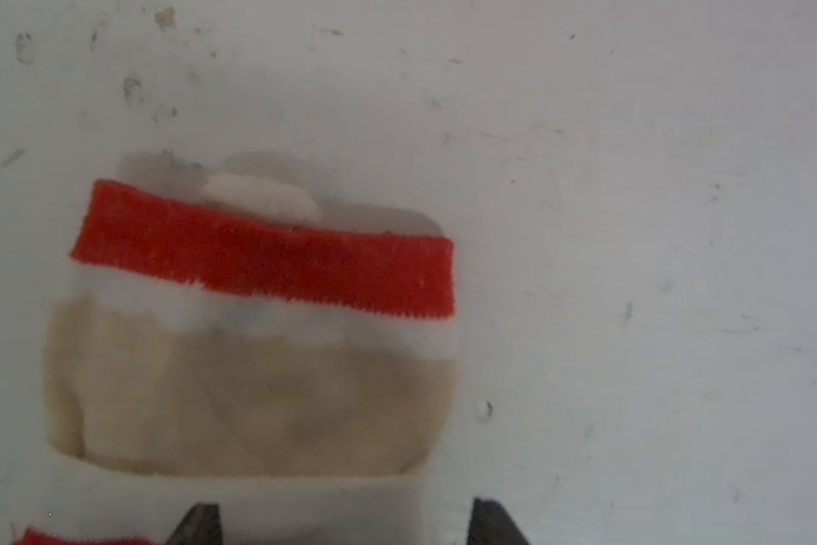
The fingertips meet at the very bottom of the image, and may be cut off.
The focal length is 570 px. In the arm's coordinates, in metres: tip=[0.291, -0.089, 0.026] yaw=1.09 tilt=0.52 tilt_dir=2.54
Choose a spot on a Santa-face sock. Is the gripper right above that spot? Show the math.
Santa-face sock: pixel (248, 365)
Going straight down, the gripper lands at: (343, 492)
Gap right in the picture ≈ -0.018 m
Gap up in the picture ≈ 0.023 m
Picture right, in the arm's axes = (cos(yaw), sin(yaw)) = (cos(1.09), sin(1.09)) = (0.462, 0.887)
Picture up, in the arm's axes = (-sin(yaw), cos(yaw)) = (-0.887, 0.462)
Move = gap right × picture right + gap up × picture up = -0.018 × (0.462, 0.887) + 0.023 × (-0.887, 0.462) = (-0.029, -0.005) m
Target = tip + move = (0.291, -0.089) + (-0.029, -0.005) = (0.262, -0.094) m
Length of the move = √((-0.029)² + (-0.005)²) = 0.029 m
Lined up (within 0.02 m)? 0.029 ≥ 0.02, so no
